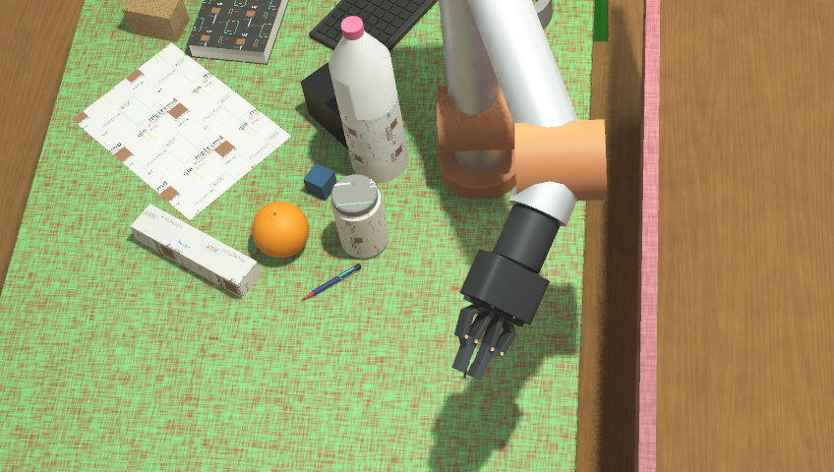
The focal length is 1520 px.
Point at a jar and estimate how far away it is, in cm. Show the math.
Position in the image: (359, 215)
Edges: (335, 222), (383, 210)
Size in pixels = sqrt((383 - 335)**2 + (222 - 210)**2) = 49 px
Real size ~ 7.0 cm
Depth = focal length * real size / size in pixels = 1520 * 7.0 / 49 = 217.1 cm
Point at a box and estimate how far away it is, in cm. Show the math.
Position in the image: (156, 18)
Edges: (127, 21), (188, 21)
Size in pixels = 188 - 127 = 61 px
Real size ~ 9.9 cm
Depth = focal length * real size / size in pixels = 1520 * 9.9 / 61 = 246.7 cm
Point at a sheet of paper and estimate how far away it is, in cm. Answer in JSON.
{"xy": [181, 130], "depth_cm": 240.3}
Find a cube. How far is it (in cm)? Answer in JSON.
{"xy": [320, 181], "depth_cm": 227.7}
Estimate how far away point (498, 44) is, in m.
1.866
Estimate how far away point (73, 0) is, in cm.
343.8
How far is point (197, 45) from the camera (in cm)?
245.7
